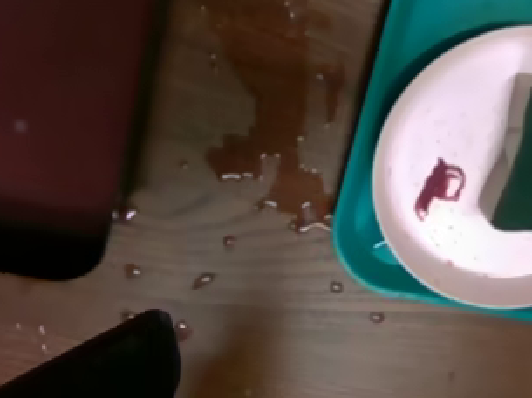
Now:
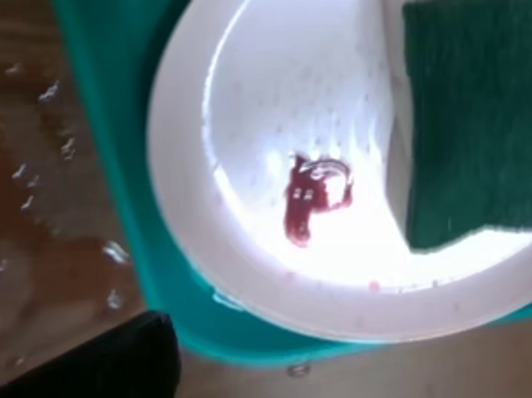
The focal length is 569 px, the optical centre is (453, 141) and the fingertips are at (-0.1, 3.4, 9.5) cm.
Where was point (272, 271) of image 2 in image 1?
[402, 227]
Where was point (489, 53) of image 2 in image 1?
out of view
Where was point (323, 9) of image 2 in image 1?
[484, 84]
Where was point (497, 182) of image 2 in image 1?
out of view
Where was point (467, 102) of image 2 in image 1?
out of view
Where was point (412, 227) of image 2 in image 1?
[497, 210]
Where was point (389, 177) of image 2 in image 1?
[485, 188]
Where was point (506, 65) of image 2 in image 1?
out of view
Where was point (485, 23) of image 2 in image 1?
out of view
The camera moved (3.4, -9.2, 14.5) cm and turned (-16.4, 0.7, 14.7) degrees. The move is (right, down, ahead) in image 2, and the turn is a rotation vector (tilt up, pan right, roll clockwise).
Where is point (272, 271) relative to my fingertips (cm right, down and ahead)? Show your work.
Match in image 1: (402, 227)
Lens distortion: small
Corrected for the turn = (402, 227) rotated by (16.4, -0.7, -14.7) degrees = (398, 76)
Parallax in y = 76 - 271 = -195 px
Pixels from centre = 76 - 141 = -65 px
Depth = (focal length * move down - pixels from centre * move ahead) / parallax = (569 * (-9.2) - (-65) * 14.5) / (-195) = (-5234.8 - (-942.5)) / (-195) = -4292.3 / (-195) = 22.0 cm
Right of the camera = (x - centre x) * depth / focal length = (272 - 453) * 22.0 / 569 = -7.0 cm
Down from the camera = (y - centre y) * depth / focal length = (271 - 141) * 22.0 / 569 = 5.0 cm
Offset = (right, down, depth) - fingertips = (-7.0, 5.0, 22.0) - (-0.1, 3.4, 9.5) = (-6.9, 1.6, 12.5) cm
If I closed now, would that point be between the fingertips? no
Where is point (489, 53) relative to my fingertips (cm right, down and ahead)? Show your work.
Match in image 1: out of view, so can't triangulate
Depth ≈ 17.0 cm
Right of the camera = (x - centre x) * depth / focal length = (489 - 453) * 17.0 / 569 = 1.1 cm
Down from the camera = (y - centre y) * depth / focal length = (53 - 141) * 17.0 / 569 = -2.6 cm
Offset = (right, down, depth) - fingertips = (1.1, -2.6, 17.0) - (-0.1, 3.4, 9.5) = (1.2, -6.0, 7.5) cm
If I closed now, would that point be between the fingertips? no
